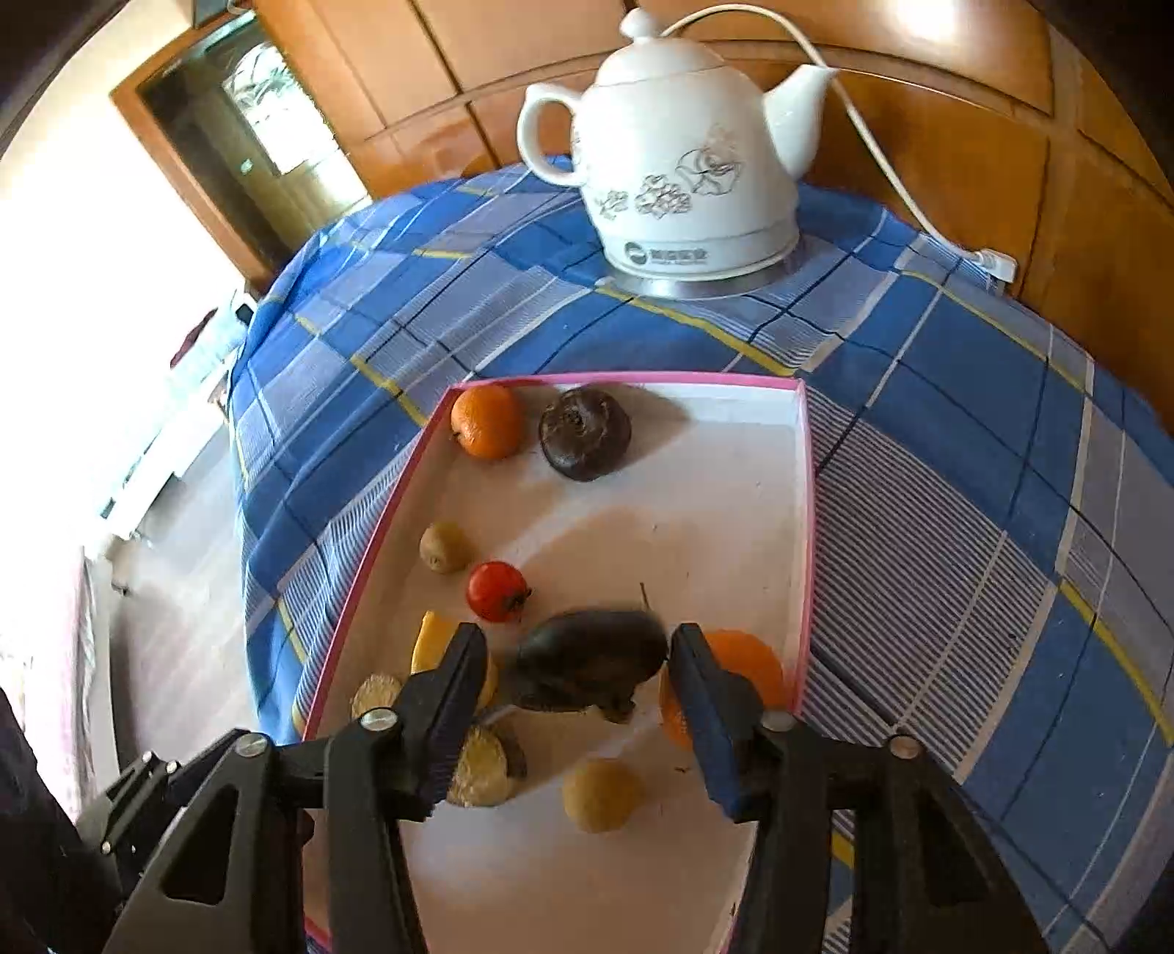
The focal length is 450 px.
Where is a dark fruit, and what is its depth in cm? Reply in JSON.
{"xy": [585, 432], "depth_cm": 20.1}
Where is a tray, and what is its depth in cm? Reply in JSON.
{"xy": [706, 514], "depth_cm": 18.7}
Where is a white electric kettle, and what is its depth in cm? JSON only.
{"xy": [687, 170], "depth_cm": 19.0}
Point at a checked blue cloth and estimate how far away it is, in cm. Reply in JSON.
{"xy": [955, 398], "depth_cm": 17.2}
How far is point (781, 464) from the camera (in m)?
0.185
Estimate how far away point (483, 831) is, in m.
0.148
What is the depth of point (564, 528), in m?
0.206
